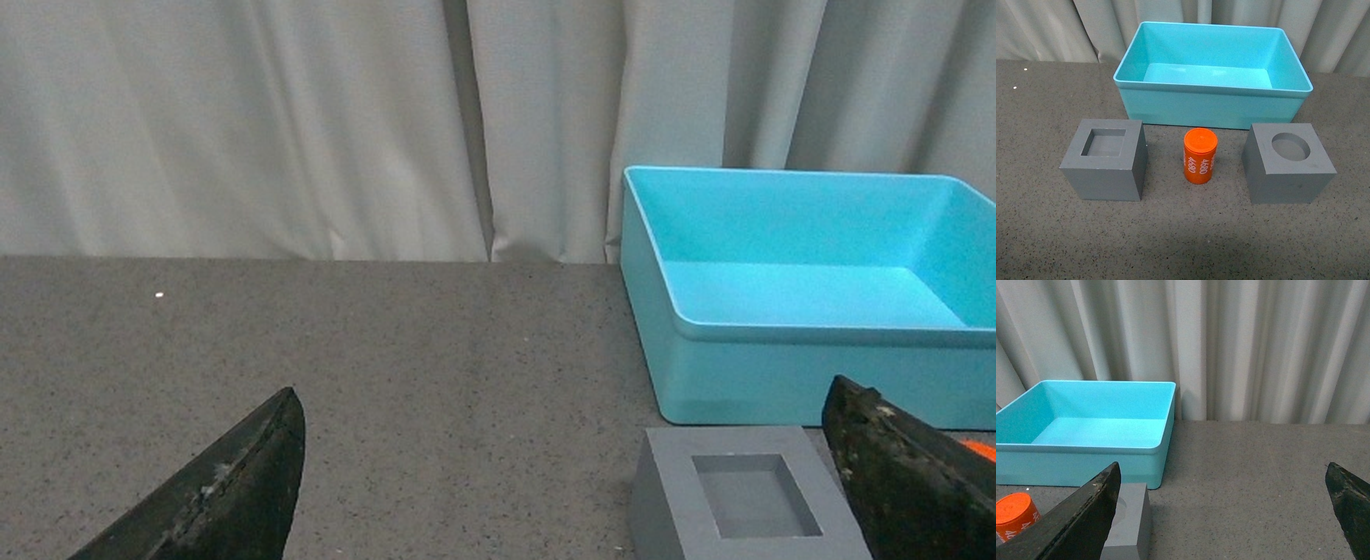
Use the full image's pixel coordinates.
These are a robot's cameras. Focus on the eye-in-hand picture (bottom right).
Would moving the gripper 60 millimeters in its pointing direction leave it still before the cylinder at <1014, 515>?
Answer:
Yes
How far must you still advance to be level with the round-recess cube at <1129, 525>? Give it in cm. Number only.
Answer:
10.7
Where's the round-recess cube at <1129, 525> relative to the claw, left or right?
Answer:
left
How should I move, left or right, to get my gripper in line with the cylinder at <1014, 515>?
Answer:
left
